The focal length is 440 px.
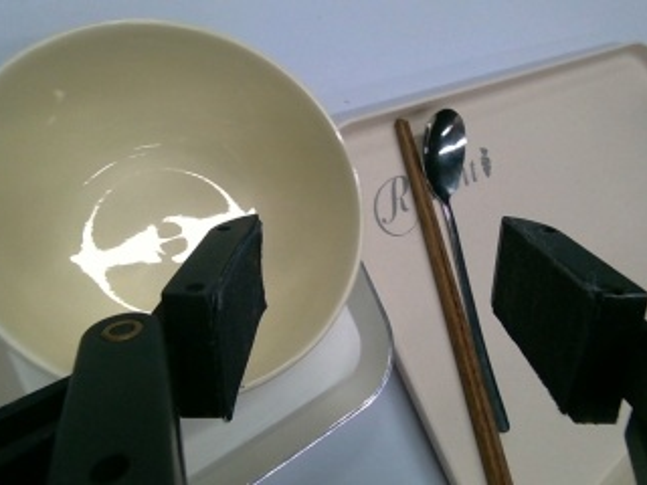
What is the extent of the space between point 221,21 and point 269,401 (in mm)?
192

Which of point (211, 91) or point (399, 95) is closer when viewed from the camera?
point (211, 91)

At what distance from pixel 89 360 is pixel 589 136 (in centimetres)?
37.7

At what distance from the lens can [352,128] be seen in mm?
237

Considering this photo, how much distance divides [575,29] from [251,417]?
0.40m

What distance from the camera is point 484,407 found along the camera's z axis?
0.23 meters

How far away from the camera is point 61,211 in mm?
165

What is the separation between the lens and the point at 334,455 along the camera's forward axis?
0.660ft

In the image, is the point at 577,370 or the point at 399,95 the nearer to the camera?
the point at 577,370

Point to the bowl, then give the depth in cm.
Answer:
(110, 130), 16.9 cm

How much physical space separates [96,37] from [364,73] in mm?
161

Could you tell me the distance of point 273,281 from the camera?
0.606 ft

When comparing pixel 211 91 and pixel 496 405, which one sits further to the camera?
pixel 496 405

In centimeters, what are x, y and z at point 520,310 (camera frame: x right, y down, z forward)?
(4.3, 1.5, 9.4)

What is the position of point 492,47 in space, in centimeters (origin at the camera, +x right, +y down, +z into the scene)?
(12.4, -14.3, 31.6)

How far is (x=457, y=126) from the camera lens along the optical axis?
0.25 metres

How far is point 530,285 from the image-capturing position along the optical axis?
89 millimetres

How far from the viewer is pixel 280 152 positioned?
17.9cm
